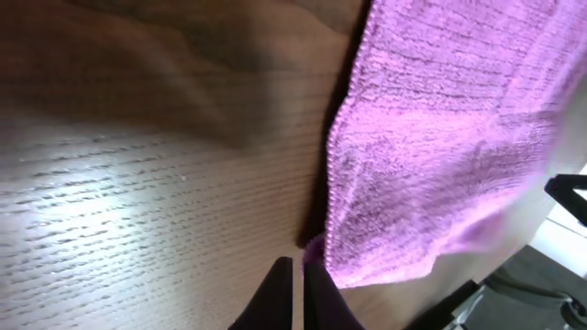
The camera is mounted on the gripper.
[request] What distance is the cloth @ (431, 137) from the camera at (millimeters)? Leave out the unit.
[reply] 158
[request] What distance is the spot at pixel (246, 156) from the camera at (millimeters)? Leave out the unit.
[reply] 112
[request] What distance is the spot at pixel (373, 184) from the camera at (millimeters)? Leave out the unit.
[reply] 144
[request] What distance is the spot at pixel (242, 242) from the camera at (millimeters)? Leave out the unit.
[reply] 136
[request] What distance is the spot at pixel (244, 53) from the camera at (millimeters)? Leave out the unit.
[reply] 92
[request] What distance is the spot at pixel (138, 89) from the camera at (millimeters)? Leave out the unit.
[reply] 81
